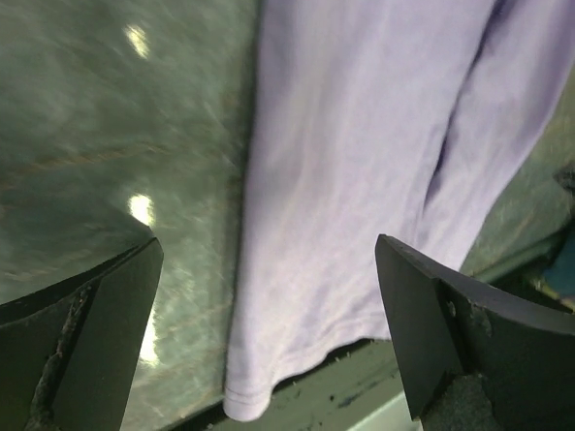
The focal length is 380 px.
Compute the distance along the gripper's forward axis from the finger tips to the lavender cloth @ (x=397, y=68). Approximately 8.1 cm.
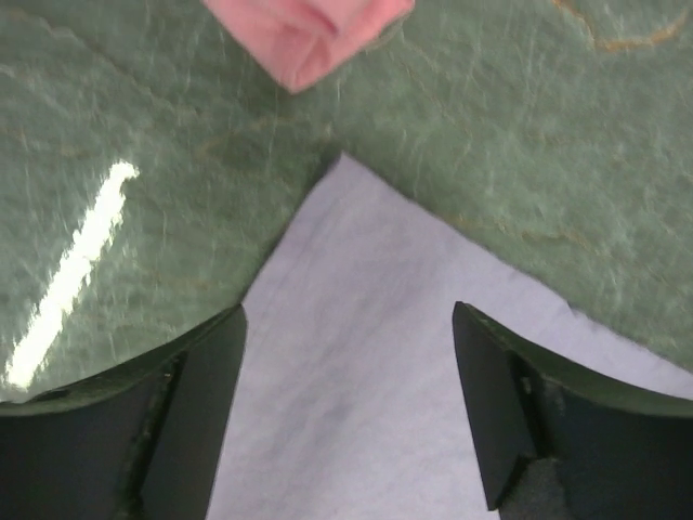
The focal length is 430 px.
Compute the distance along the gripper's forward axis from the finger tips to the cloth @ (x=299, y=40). Approximately 9.9 cm.
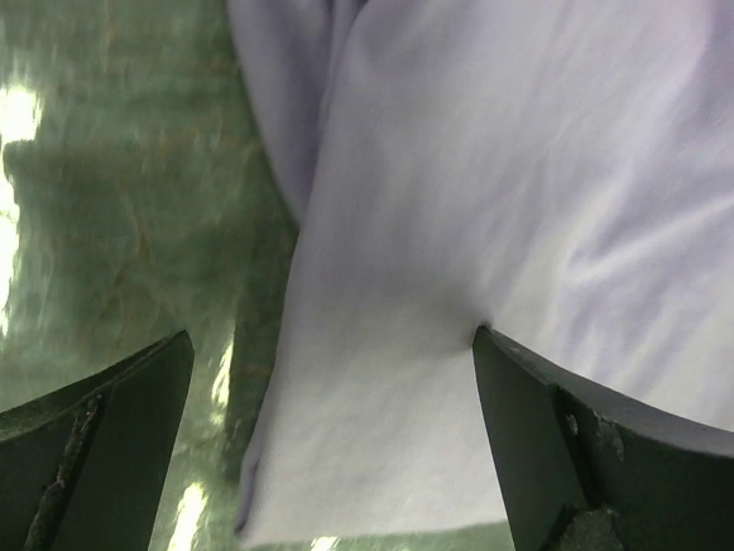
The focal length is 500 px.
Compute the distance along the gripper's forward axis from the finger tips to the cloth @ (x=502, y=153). Approximately 3.0 cm.
